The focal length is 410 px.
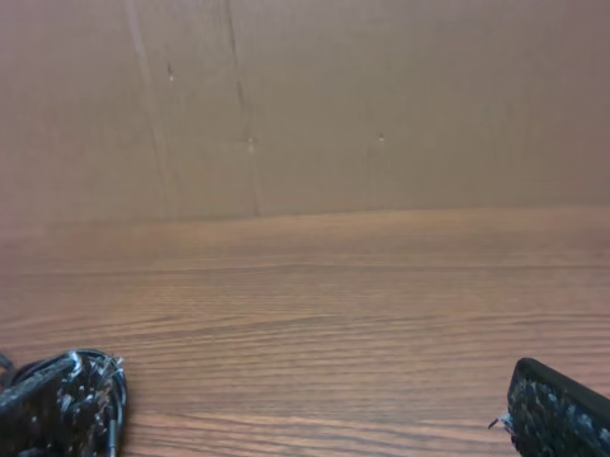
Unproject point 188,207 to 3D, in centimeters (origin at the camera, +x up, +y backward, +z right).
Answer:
(3.4, -67.3, -18.9)

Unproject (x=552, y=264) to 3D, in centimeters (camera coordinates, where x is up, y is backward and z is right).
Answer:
(-4.0, -44.9, 27.3)

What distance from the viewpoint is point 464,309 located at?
1.306 feet

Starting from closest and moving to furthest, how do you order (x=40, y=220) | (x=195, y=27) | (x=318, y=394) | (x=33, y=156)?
1. (x=318, y=394)
2. (x=195, y=27)
3. (x=33, y=156)
4. (x=40, y=220)

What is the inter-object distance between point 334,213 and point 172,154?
267mm

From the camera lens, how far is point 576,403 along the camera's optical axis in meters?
0.073

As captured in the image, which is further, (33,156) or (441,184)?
(33,156)

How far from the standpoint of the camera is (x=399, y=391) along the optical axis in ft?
1.043

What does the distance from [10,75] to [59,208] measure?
21.6 centimetres

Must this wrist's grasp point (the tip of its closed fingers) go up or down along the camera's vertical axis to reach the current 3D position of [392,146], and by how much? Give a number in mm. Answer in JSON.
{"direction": "up", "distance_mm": 152}

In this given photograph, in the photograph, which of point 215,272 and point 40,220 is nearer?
point 215,272

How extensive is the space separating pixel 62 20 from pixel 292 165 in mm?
380

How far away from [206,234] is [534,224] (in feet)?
1.500

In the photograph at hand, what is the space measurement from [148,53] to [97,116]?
13.0 cm

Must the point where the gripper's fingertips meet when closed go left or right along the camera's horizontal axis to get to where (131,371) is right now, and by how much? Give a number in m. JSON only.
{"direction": "left", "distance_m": 0.157}

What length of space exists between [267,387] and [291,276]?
0.168 m

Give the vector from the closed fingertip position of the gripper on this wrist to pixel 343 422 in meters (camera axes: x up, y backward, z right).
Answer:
(-0.106, -0.204, 0.027)

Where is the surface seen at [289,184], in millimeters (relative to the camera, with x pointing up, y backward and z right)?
(67, -634, -24)

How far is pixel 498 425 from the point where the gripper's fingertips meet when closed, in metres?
0.251

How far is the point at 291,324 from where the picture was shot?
406 millimetres

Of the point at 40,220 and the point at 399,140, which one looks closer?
the point at 399,140

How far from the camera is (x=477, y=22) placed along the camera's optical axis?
1.679ft

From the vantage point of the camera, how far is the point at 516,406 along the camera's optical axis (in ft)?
0.303

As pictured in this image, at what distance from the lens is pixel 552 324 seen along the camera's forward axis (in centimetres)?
36.6

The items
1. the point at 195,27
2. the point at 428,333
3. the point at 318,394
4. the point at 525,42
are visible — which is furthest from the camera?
the point at 195,27

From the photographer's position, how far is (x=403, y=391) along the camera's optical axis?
1.042 feet

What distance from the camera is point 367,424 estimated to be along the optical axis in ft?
0.965
